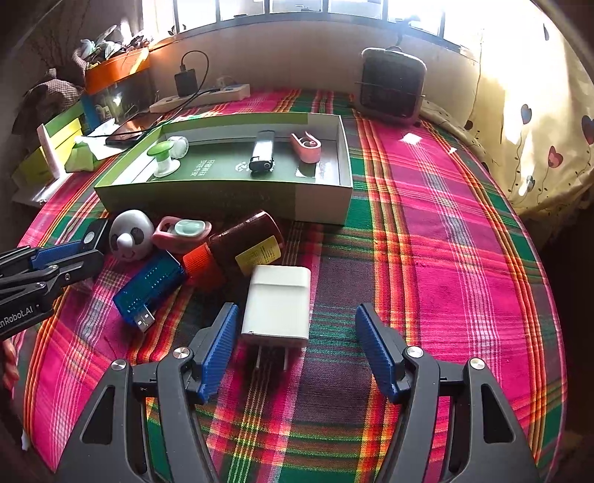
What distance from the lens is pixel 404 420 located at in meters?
0.044

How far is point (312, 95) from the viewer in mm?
428

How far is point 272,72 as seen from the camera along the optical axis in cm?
44.8

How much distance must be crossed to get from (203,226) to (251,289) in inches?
2.21

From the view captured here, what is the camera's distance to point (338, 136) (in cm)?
22.9

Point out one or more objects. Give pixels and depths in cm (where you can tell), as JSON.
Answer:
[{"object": "panda toy", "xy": [130, 234], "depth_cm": 13.9}, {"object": "green open box", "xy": [223, 197], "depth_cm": 15.8}, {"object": "curtain", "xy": [538, 112]}, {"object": "blue USB tester", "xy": [149, 286], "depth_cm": 12.2}, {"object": "white charger", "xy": [278, 301], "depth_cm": 11.1}, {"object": "small heater", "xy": [392, 86], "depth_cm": 27.6}]

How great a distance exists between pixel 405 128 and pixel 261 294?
0.374 meters

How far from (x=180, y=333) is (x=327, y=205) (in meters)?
0.127

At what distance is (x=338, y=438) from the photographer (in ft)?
0.272

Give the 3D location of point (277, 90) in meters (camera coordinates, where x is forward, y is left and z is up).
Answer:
(0.457, 0.044, 0.385)

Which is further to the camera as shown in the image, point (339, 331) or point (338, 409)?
point (339, 331)

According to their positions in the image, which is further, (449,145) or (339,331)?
(449,145)

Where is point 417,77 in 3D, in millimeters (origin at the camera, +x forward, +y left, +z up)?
(248, -194, 273)

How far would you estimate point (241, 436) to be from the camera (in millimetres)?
83

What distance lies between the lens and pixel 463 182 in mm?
223

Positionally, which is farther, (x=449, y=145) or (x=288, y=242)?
(x=449, y=145)

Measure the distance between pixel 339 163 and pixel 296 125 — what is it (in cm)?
8.2

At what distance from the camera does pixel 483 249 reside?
0.511 ft
